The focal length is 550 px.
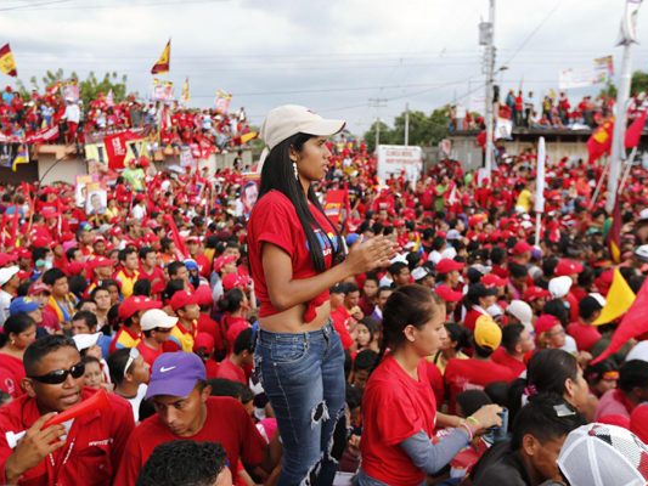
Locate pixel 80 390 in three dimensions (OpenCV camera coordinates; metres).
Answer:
(-1.19, 0.72, 2.69)

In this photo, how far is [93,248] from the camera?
28.6 ft

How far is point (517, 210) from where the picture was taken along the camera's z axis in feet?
42.9

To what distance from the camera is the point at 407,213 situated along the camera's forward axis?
13.1 meters

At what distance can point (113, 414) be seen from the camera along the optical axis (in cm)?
260

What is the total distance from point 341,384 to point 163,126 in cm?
2199

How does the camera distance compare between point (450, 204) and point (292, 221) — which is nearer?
point (292, 221)

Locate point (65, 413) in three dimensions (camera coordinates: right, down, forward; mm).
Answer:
(-1047, 691, 2226)

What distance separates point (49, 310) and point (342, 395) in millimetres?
4674

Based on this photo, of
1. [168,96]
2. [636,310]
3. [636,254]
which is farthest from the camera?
[168,96]

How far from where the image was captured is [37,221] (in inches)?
406

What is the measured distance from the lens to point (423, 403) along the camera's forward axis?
8.20 ft

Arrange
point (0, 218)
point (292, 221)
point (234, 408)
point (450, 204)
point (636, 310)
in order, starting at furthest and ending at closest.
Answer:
1. point (450, 204)
2. point (0, 218)
3. point (636, 310)
4. point (234, 408)
5. point (292, 221)

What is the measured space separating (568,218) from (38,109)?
68.2 feet

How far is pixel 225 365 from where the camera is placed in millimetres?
4317

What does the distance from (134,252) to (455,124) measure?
28509 mm

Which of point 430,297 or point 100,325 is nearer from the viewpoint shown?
point 430,297

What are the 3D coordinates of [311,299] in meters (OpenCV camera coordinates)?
(-0.05, 0.23, 2.22)

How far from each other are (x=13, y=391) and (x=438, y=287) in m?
4.31

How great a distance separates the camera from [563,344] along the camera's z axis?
488 centimetres

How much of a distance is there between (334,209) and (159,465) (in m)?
7.43

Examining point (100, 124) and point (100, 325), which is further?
point (100, 124)

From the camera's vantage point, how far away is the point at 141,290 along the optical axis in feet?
20.0
